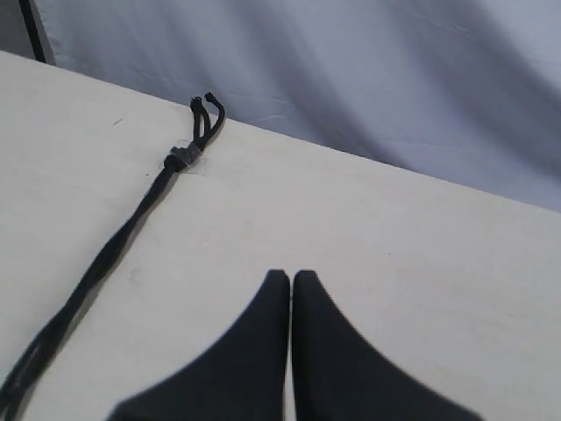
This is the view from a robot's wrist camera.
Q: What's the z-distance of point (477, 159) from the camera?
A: Point (477, 159) has a depth from the camera of 88.4 centimetres.
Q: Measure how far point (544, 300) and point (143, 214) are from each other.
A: Straight-line distance, point (544, 300) to point (143, 214): 44.7 centimetres.
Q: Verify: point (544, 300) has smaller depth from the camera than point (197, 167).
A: Yes.
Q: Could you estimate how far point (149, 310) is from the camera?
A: In this image, the depth of point (149, 310) is roughly 40.9 centimetres.
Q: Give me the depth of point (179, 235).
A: From where the picture was taken, point (179, 235) is about 47.4 centimetres away.
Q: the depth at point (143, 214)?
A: The distance between the lens and point (143, 214) is 48.8 centimetres.
